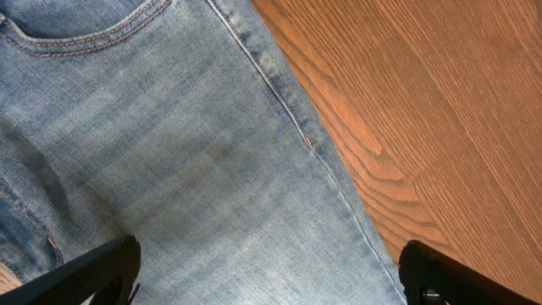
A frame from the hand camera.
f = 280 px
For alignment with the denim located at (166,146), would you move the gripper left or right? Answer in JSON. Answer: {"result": "left"}
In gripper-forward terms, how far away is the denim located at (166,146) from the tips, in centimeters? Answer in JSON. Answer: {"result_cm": 9.9}
